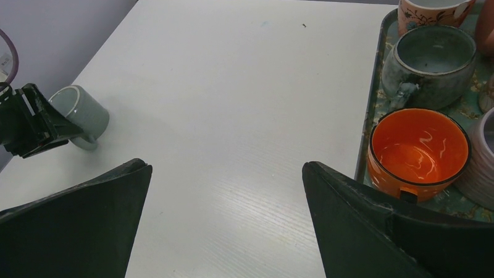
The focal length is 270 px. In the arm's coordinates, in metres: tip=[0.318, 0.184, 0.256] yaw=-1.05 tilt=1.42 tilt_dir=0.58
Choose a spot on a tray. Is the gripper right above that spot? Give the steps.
Tray: at (449, 203)
Spot straight below the gripper: (289, 237)
Offset right in the picture ≈ 0.188 m
Offset up in the picture ≈ 0.027 m
Picture right, in the arm's axes = (cos(yaw), sin(yaw)) = (cos(-1.05), sin(-1.05)) = (0.498, -0.867)
Picture up, in the arm's axes = (-sin(yaw), cos(yaw)) = (0.867, 0.498)
Move = offset right · picture right + offset up · picture up = 0.188 · (0.498, -0.867) + 0.027 · (0.867, 0.498) = (0.117, -0.150) m
Goal = tip + move = (0.318, 0.184) + (0.117, -0.150) = (0.435, 0.034) m
Distance to move = √(0.117² + (-0.150)²) = 0.190 m
Lined up (within 0.02 m)? 0.190 ≥ 0.02, so no
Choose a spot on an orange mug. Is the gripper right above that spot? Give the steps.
Orange mug: at (418, 154)
Spot straight below the gripper: (289, 237)
Offset right in the picture ≈ 0.174 m
Offset up in the picture ≈ 0.089 m
Picture right, in the arm's axes = (cos(yaw), sin(yaw)) = (cos(-1.05), sin(-1.05)) = (0.498, -0.867)
Picture up, in the arm's axes = (-sin(yaw), cos(yaw)) = (0.867, 0.498)
Move = offset right · picture right + offset up · picture up = 0.174 · (0.498, -0.867) + 0.089 · (0.867, 0.498) = (0.164, -0.107) m
Goal = tip + move = (0.318, 0.184) + (0.164, -0.107) = (0.482, 0.077) m
Distance to move = √(0.164² + (-0.107)²) = 0.196 m
Lined up (within 0.02 m)? 0.196 ≥ 0.02, so no
